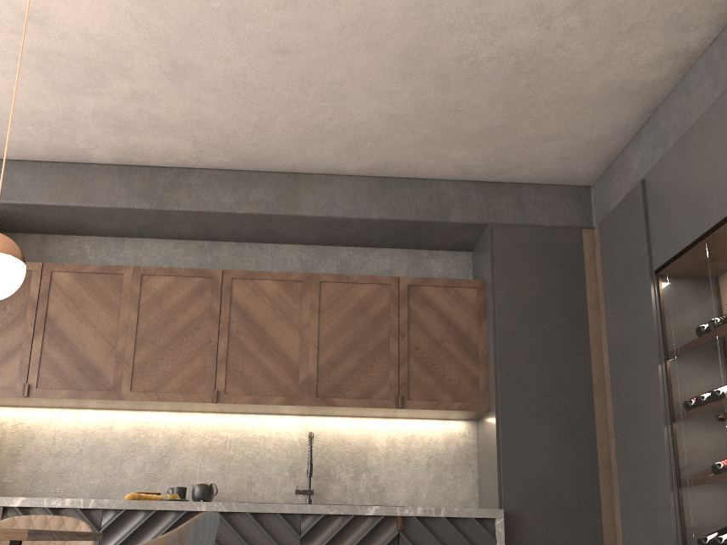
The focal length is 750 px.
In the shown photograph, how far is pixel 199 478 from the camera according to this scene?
4636 millimetres

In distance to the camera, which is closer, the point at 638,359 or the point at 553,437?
the point at 638,359

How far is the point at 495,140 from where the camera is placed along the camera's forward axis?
14.8ft

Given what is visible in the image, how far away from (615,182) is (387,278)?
1.51 metres

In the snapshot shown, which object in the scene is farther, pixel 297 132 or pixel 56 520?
pixel 297 132

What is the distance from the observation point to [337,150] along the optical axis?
15.2 ft

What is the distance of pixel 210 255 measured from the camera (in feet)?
16.9

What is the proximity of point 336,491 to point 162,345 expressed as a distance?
1.44 metres

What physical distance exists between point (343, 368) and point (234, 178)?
4.63 ft

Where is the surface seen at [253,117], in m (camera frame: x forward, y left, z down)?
(4.29, 0.62, -0.87)

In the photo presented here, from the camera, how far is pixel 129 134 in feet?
14.7

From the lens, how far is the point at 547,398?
4.49 m

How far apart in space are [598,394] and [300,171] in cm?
232

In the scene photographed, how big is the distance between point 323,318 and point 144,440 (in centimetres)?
140

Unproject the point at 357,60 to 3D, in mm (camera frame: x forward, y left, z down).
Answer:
(3800, 34, -1044)

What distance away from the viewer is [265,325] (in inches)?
184

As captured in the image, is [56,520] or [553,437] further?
[553,437]

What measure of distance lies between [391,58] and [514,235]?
1571mm

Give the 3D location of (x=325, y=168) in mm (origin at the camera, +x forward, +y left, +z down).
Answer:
(4844, 242, -660)

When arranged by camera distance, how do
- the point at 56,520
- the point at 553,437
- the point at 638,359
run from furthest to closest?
the point at 553,437
the point at 638,359
the point at 56,520

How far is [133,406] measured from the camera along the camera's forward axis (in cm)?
460

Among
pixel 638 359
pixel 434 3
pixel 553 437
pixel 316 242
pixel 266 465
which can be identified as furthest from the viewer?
pixel 316 242

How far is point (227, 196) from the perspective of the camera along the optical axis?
15.7 ft
